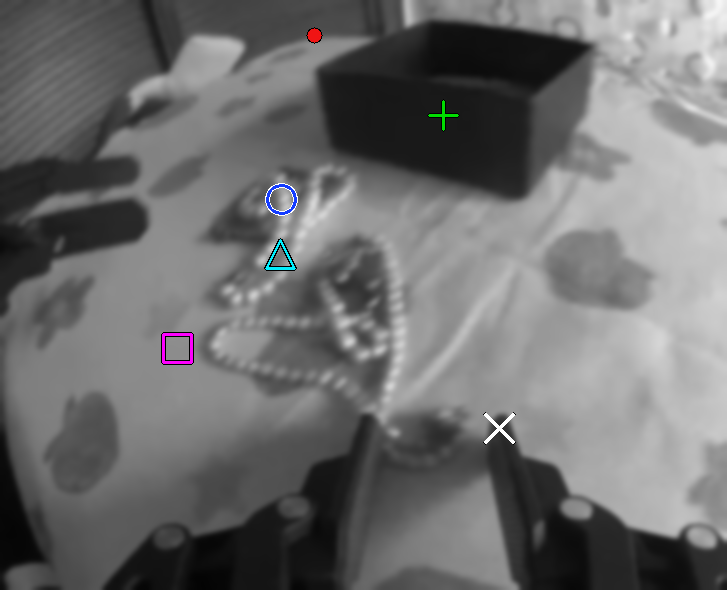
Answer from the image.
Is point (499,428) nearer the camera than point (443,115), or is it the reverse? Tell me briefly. Point (499,428), it seems.
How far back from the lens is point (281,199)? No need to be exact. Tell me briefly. Looks like 0.20 metres.
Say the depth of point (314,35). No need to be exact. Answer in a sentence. Its depth is about 1.05 metres.
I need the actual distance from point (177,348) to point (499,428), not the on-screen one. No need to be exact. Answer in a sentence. The distance is about 0.14 metres.
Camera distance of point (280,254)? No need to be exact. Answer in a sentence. I'd estimate 0.20 metres.
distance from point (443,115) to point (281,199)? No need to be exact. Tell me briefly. Somewhere around 0.09 metres.
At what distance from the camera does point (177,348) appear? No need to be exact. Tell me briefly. 0.17 metres, roughly.
